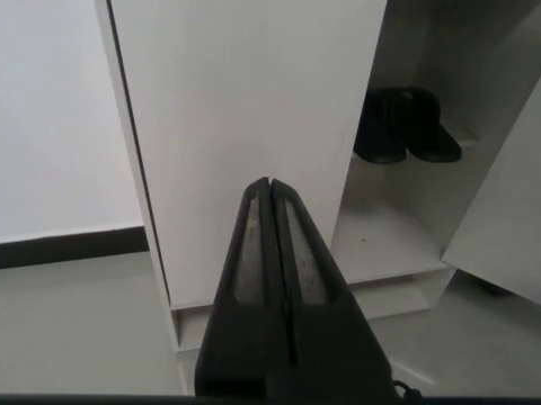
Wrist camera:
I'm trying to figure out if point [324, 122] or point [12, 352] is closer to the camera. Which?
Point [324, 122].
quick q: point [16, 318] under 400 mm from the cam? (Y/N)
N.
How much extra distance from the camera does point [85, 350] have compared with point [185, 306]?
~96 mm.
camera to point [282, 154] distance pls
~407 mm.
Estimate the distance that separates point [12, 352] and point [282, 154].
~598 mm.
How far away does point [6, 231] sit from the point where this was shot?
~680 mm.
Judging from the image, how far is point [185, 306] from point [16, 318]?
~381 mm.
